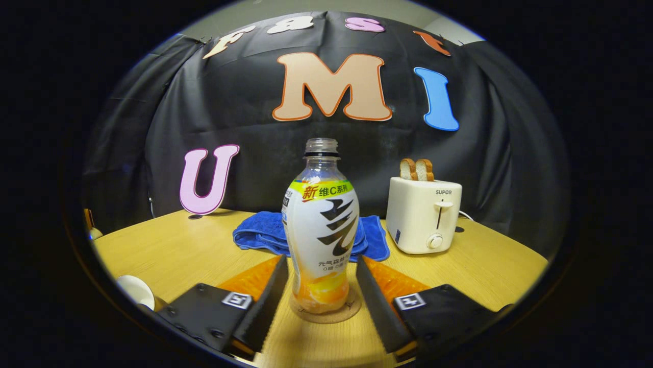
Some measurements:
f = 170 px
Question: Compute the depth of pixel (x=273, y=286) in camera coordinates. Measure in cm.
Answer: 9

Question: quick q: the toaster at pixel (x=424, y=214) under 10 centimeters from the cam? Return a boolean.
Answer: False

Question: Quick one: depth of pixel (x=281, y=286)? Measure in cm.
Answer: 11

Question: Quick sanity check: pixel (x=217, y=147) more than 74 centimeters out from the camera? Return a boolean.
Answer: False

